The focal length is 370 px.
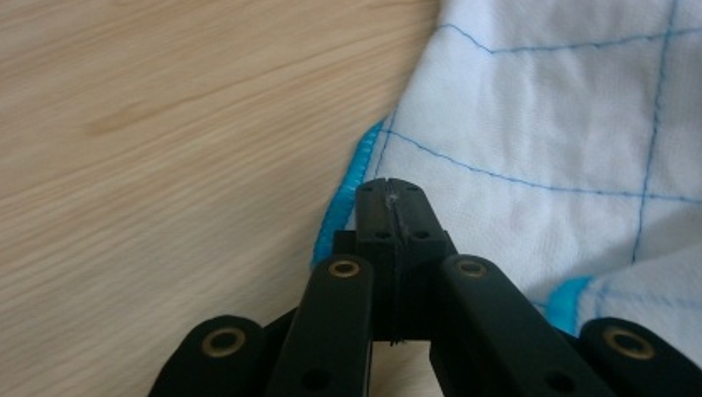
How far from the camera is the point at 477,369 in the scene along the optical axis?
0.189 ft

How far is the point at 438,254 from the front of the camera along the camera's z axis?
7.7cm

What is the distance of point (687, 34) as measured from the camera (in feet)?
0.502

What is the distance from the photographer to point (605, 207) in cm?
12.2

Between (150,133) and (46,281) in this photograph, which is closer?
(46,281)

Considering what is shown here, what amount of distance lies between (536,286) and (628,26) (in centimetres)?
12.7

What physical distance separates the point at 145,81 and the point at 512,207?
0.137m

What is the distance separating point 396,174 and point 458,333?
0.056 m

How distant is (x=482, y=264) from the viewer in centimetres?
7.3

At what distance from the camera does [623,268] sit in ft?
0.371

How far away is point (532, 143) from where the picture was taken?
130 millimetres

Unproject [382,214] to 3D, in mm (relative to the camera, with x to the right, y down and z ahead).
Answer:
(8, 4, 86)

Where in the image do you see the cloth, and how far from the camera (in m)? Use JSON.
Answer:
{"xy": [569, 123], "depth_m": 0.135}

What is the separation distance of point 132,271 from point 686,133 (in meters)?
0.196

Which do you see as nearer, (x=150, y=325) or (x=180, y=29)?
(x=150, y=325)

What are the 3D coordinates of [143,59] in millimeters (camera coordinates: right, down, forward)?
(-78, -52, 137)

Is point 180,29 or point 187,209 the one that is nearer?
point 187,209

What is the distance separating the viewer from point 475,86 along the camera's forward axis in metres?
0.141
